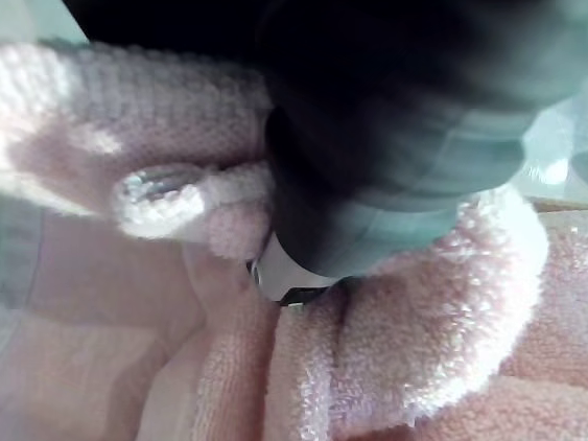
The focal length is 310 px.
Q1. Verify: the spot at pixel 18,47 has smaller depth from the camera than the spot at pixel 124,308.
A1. Yep.

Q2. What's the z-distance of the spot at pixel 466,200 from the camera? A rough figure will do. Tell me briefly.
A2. 7 cm or so.

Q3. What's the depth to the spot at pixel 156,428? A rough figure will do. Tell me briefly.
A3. Approximately 12 cm.

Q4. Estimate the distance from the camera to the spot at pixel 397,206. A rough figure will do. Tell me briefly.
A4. 6 cm from the camera.

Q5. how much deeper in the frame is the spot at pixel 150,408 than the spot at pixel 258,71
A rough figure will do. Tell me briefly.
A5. 6 cm.

